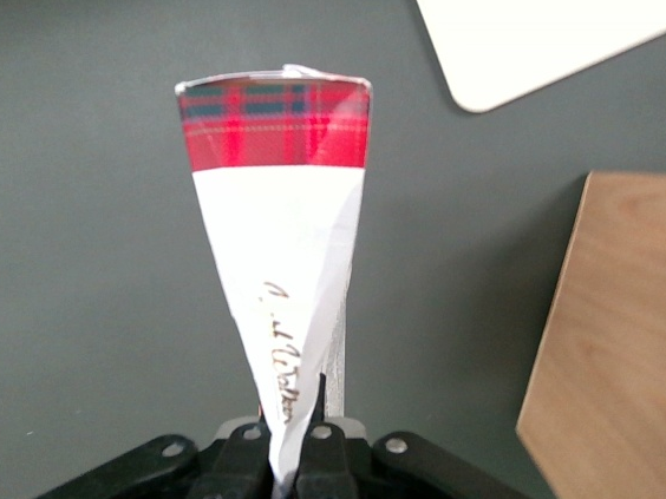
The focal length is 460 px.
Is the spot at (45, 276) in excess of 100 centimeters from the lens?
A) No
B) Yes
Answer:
A
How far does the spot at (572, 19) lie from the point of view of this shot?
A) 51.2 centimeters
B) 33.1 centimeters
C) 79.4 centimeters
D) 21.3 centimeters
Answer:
A
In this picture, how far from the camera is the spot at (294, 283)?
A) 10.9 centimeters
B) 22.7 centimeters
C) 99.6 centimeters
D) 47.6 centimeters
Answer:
A
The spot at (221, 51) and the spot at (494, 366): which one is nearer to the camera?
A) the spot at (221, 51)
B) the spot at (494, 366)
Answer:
A
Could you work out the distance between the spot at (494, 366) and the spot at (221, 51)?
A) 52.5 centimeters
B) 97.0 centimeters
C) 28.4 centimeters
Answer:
A
